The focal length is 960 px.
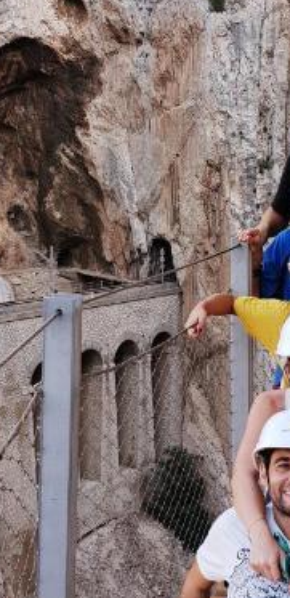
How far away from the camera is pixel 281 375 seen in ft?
10.7

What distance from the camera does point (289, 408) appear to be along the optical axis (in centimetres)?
262

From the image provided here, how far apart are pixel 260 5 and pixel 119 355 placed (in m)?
10.5

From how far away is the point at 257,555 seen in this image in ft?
7.65

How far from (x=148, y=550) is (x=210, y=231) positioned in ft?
38.9

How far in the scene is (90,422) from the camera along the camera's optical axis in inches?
667

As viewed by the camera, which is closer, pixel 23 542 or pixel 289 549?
pixel 289 549

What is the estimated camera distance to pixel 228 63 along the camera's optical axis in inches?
997

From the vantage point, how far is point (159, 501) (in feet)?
66.0

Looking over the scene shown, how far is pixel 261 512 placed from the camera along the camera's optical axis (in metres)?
2.43

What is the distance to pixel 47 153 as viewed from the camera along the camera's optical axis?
2646 centimetres

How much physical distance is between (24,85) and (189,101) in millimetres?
4531

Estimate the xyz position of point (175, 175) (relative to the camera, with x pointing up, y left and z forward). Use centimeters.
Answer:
(334, -83, 2593)

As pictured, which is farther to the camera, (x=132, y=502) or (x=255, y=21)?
(x=255, y=21)

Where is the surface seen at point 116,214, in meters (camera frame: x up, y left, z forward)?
(2.30, 0.77, 26.09)

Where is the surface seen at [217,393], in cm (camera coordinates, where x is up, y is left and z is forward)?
(-229, -176, 2344)

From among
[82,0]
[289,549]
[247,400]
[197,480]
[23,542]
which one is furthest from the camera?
[82,0]

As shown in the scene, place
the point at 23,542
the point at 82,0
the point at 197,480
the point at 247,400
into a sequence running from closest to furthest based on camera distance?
the point at 247,400 → the point at 23,542 → the point at 197,480 → the point at 82,0

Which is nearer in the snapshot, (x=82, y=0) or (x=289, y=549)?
(x=289, y=549)

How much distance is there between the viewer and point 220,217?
25.5m

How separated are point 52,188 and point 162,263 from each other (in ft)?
12.0

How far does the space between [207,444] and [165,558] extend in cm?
573

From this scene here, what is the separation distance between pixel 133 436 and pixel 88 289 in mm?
7871
